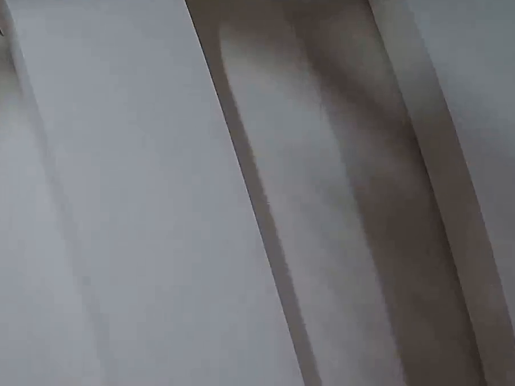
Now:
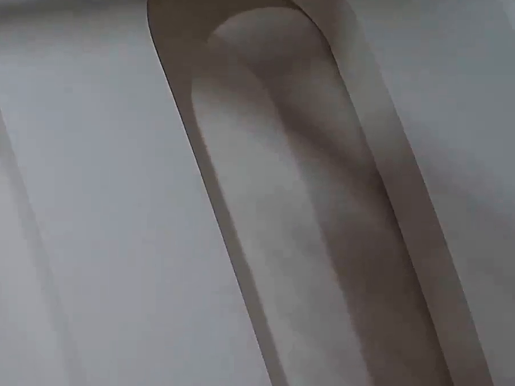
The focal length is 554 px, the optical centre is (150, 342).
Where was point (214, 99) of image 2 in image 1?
[243, 47]
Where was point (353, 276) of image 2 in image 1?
[381, 232]
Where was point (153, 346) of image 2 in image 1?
[175, 300]
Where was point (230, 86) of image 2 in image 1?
[261, 32]
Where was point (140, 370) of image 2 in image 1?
[162, 329]
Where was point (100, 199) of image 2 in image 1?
[124, 150]
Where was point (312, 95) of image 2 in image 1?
[345, 44]
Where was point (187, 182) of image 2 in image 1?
[213, 134]
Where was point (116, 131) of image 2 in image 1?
[141, 81]
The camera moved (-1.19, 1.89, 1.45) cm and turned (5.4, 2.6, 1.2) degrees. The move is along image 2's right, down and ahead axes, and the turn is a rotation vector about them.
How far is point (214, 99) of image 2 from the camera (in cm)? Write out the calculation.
In image 1: (243, 47)
Lens distortion: too large to triangulate
Estimated depth ~ 202.9 cm
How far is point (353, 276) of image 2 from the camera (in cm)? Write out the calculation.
In image 1: (381, 232)
Lens distortion: small
Without the rotation = (381, 232) rotated by (-5.4, -2.6, -1.2) degrees = (347, 282)
Shift in x = 347 - 353 = -6 px, too small to triangulate
Estimated depth ~ 212.0 cm
